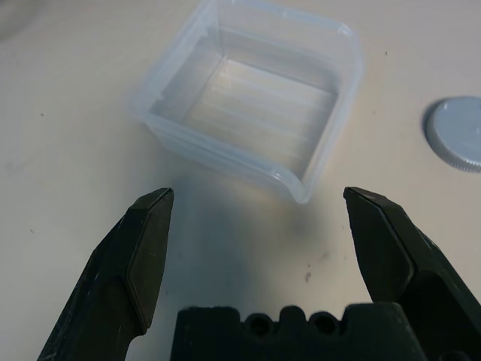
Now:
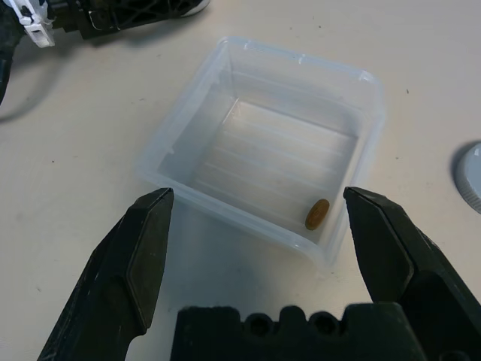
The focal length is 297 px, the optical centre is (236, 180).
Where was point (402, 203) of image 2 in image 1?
[376, 153]
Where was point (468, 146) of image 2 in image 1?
[438, 102]
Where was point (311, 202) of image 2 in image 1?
[293, 151]
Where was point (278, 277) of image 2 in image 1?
[261, 218]
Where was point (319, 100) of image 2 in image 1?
[303, 58]
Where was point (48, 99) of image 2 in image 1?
[32, 53]
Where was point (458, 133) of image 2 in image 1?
[430, 91]
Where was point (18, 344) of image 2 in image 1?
[16, 280]
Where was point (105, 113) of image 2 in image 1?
[93, 68]
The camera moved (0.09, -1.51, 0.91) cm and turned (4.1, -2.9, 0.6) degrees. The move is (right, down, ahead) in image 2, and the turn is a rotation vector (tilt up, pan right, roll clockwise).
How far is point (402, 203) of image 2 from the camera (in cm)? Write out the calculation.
Match in image 1: (376, 153)
Lens distortion: small
Without the rotation = (376, 153) rotated by (-4.1, 2.9, -0.6) degrees = (394, 172)
Parallax in y = 172 − 203 = -31 px
Pixels from centre = 172 − 180 = -8 px
Depth = (focal length × move down − pixels from centre × move ahead) / parallax = (297 × (-1.51) − (-8) × 0.91) / (-31) = (-448.47 − (-7.28)) / (-31) = -441.19 / (-31) = 14.2 cm
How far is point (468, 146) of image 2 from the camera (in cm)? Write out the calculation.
Match in image 1: (438, 102)
Lens distortion: small
Without the rotation = (438, 102) rotated by (-4.1, 2.9, -0.6) degrees = (456, 120)
Parallax in y = 120 − 146 = -26 px
Pixels from centre = 120 − 180 = -60 px
Depth = (focal length × move down − pixels from centre × move ahead) / parallax = (297 × (-1.51) − (-60) × 0.91) / (-26) = (-448.47 − (-54.6)) / (-26) = -393.87 / (-26) = 15.1 cm
